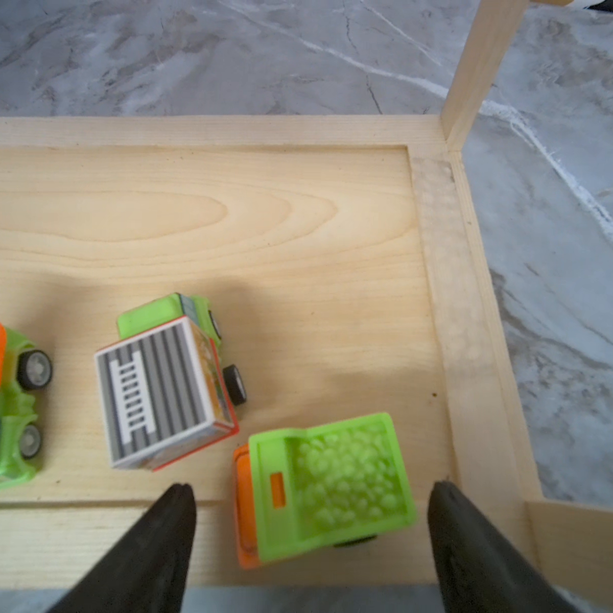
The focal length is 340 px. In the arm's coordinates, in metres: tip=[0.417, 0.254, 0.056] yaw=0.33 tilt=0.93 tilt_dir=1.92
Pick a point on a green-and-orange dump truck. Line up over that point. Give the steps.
Green-and-orange dump truck: pixel (323, 489)
Going straight down, the gripper lands at: (315, 500)
Gap right in the image ≈ 0.002 m
Gap up in the image ≈ 0.003 m
Image right, in the arm's axes = (cos(yaw), sin(yaw)) = (cos(0.33), sin(0.33)) = (0.946, 0.324)
Image up, in the arm's axes = (-sin(yaw), cos(yaw)) = (-0.324, 0.946)
Move = gap right × image right + gap up × image up = 0.002 × (0.946, 0.324) + 0.003 × (-0.324, 0.946) = (0.001, 0.003) m
Goal = tip + move = (0.417, 0.254) + (0.001, 0.003) = (0.418, 0.257) m
Length of the move = √(0.001² + 0.003²) = 0.003 m
Lined up before moving (within 0.02 m)? 0.003 < 0.02, so yes
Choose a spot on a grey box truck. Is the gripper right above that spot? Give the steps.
Grey box truck: pixel (165, 386)
Going straight down, the gripper lands at: (315, 500)
Gap right in the image ≈ -0.039 m
Gap up in the image ≈ 0.025 m
Image right, in the arm's axes = (cos(yaw), sin(yaw)) = (cos(0.33), sin(0.33)) = (0.946, 0.324)
Image up, in the arm's axes = (-sin(yaw), cos(yaw)) = (-0.324, 0.946)
Move = gap right × image right + gap up × image up = -0.039 × (0.946, 0.324) + 0.025 × (-0.324, 0.946) = (-0.045, 0.011) m
Goal = tip + move = (0.417, 0.254) + (-0.045, 0.011) = (0.372, 0.265) m
Length of the move = √((-0.045)² + 0.011²) = 0.046 m
Lined up (within 0.02 m)? 0.046 ≥ 0.02, so no
